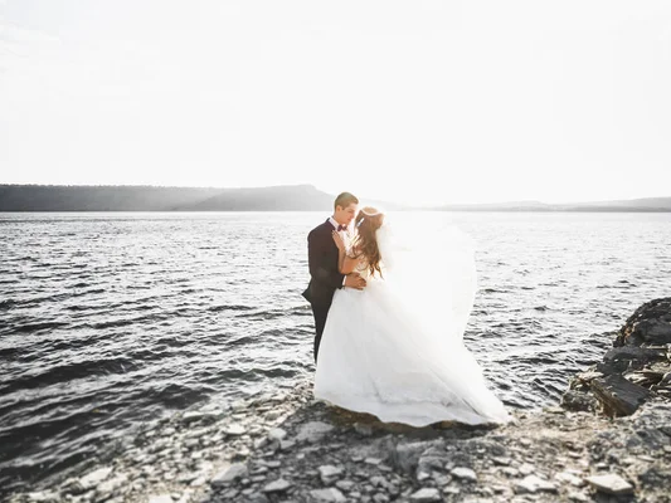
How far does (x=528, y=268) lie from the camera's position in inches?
1199

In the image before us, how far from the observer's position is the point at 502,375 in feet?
33.0

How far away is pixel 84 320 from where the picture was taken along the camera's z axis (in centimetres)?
1466

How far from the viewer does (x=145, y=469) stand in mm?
5612

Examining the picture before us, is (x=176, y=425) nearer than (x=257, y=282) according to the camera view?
Yes

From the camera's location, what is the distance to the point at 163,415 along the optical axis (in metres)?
7.62

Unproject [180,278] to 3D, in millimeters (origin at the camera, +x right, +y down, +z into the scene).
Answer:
(-9349, 1643, 23997)

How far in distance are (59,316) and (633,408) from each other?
17.7 m

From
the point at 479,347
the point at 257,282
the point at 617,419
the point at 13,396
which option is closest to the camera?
the point at 617,419

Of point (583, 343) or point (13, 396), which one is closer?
point (13, 396)

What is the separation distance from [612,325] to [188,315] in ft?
53.6

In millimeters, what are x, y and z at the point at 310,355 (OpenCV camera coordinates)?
(-714, 2942, 11242)

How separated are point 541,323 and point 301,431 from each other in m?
12.2

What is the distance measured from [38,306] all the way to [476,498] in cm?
1858

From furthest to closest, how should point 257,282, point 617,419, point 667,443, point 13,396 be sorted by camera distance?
1. point 257,282
2. point 13,396
3. point 617,419
4. point 667,443

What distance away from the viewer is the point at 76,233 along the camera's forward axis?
63309mm

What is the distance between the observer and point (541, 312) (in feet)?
55.5

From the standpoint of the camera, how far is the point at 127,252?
1497 inches

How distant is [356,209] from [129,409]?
598 centimetres

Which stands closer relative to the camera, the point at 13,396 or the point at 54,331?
the point at 13,396

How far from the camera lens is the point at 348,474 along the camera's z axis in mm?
5018

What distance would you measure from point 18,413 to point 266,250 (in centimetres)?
3574

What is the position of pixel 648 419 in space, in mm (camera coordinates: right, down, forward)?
(4589, 2463, 5813)
